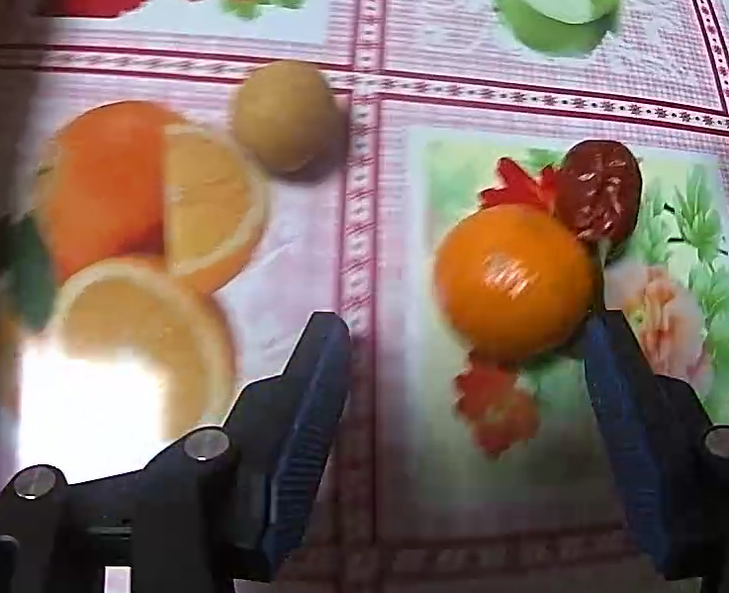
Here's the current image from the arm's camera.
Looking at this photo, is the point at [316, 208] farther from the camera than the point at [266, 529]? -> Yes
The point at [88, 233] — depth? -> 14.2 cm
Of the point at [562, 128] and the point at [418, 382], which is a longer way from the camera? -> The point at [562, 128]
